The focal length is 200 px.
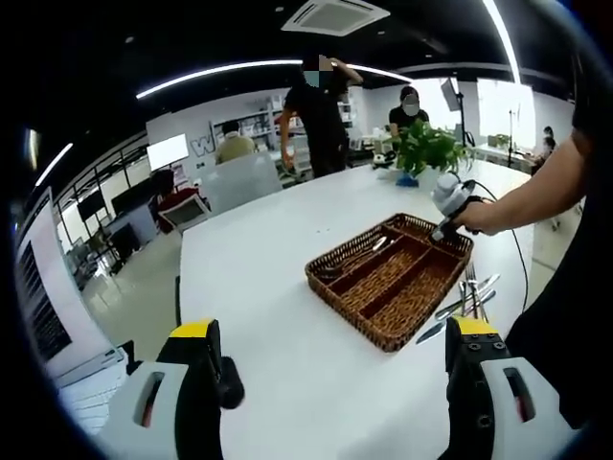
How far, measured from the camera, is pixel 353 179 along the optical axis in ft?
3.722

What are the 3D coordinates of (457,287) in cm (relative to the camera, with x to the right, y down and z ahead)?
(28.5, 11.2, 35.8)

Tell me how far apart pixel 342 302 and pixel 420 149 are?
73.3 cm

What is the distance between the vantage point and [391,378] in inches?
9.11

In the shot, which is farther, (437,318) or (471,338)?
(437,318)

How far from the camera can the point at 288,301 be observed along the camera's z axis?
407mm

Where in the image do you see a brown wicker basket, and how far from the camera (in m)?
[351, 286], 0.416 m

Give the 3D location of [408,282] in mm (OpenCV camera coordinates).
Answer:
(175, 97, 392)

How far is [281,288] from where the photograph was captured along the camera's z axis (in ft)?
1.458

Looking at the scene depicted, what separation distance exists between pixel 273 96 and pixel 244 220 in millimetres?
5187

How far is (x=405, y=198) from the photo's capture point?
0.800 meters

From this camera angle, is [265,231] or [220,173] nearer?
[265,231]

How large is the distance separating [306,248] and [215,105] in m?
5.351

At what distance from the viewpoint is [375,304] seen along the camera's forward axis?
342 millimetres

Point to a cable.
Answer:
[518,252]

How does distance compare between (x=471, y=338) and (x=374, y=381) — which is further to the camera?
(x=374, y=381)

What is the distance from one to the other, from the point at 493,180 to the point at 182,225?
258.5 cm

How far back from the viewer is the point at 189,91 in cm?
298.1

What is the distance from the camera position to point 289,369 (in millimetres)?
265

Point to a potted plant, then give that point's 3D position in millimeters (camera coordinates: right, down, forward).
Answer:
(426, 149), at (427, -365, 717)

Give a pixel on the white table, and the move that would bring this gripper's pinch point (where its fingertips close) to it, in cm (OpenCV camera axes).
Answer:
[268, 335], offset (-10.0, 13.0, 20.1)
